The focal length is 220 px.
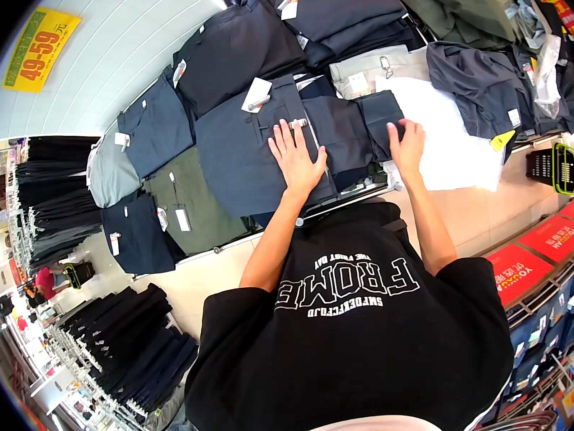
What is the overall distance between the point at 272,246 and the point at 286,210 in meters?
0.079

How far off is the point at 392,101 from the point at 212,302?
0.597 m

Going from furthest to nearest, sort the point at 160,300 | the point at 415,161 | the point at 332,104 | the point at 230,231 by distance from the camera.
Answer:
1. the point at 160,300
2. the point at 230,231
3. the point at 332,104
4. the point at 415,161

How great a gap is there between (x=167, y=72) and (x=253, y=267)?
2.204ft

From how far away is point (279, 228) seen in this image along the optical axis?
43.8 cm

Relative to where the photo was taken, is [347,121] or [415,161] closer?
[415,161]

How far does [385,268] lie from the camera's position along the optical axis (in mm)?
294

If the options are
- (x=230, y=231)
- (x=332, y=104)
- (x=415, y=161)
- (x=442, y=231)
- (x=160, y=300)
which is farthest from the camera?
(x=160, y=300)

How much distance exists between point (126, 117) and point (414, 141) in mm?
940

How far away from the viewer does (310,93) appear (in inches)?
18.37

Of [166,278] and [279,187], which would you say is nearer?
[279,187]

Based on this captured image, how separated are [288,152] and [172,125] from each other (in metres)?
0.421

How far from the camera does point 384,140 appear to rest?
0.487 meters

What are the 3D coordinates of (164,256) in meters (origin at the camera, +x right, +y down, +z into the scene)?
(-0.463, 0.152, 0.726)

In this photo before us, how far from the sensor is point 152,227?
2.188 ft

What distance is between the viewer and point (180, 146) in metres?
0.616

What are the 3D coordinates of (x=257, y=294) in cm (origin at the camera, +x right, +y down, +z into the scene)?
(-5.0, 12.7, 34.0)

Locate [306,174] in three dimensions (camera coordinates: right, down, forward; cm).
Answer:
(4.0, -8.7, 45.9)

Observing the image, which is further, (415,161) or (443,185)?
(443,185)

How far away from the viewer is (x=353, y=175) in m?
0.516

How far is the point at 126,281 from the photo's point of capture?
1999 mm

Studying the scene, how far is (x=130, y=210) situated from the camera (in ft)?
2.273

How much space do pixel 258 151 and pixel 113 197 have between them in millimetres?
676
